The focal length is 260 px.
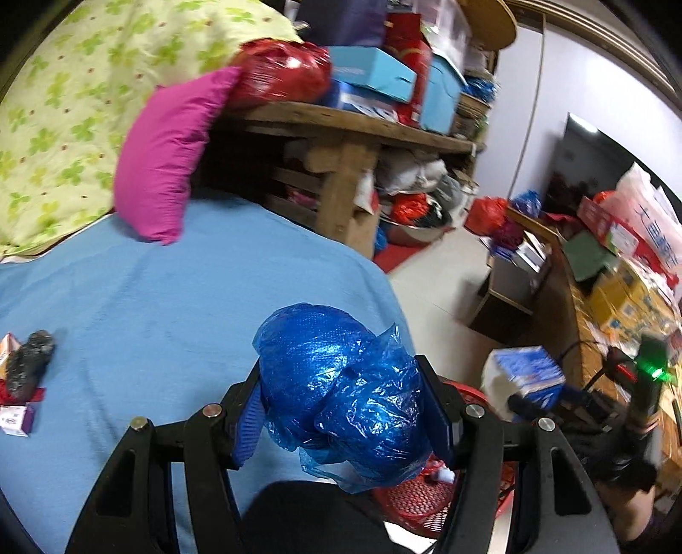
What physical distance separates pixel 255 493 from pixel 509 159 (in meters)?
2.508

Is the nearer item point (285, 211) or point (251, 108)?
point (251, 108)

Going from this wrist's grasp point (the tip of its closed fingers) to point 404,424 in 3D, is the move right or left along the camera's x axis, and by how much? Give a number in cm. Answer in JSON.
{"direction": "right", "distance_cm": 2.4}

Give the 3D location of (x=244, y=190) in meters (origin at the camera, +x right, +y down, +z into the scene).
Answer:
(-0.356, -0.380, 0.885)

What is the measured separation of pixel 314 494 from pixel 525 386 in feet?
0.654

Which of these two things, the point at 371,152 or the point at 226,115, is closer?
the point at 226,115

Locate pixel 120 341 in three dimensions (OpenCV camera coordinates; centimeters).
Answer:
(-28.1, 6.3, 24.4)

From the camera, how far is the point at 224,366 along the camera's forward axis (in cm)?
26.0

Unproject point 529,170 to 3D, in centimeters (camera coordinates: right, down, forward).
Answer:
(163.5, -104.7, 164.5)

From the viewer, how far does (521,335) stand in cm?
80.7

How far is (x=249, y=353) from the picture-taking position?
11.05 inches

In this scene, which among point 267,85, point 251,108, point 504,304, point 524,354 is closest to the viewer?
point 524,354

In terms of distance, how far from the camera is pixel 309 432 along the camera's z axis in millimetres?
88

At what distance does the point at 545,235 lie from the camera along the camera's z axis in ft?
5.154

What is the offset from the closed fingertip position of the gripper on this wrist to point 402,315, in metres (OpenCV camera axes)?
(0.105, 0.004, 0.301)

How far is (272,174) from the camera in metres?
0.790

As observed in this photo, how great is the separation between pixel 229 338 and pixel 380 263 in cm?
102.2

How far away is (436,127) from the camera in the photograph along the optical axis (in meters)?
0.896

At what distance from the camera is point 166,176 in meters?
0.368

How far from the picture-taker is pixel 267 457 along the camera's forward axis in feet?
0.657

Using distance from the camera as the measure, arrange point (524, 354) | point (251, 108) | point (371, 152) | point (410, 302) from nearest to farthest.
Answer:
point (524, 354), point (251, 108), point (371, 152), point (410, 302)

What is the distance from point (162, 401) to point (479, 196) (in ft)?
8.010

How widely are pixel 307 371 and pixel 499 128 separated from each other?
2.439 m

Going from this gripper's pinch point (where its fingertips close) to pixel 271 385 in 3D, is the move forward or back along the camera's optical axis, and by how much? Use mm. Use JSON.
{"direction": "back", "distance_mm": 37}

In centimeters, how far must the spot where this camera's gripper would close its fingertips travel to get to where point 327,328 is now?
3.1

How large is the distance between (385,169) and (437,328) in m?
0.709
